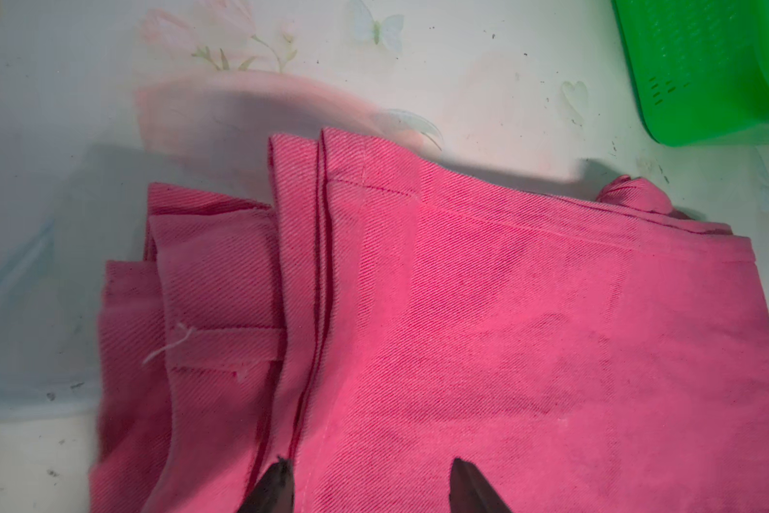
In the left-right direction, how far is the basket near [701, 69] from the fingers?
right: 28.1 cm
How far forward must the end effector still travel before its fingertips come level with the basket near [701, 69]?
about 26.0 cm
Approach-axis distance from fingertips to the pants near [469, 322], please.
about 9.1 cm
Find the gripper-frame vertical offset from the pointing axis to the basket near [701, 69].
up: 11.2 cm
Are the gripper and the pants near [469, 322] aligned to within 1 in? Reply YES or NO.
NO
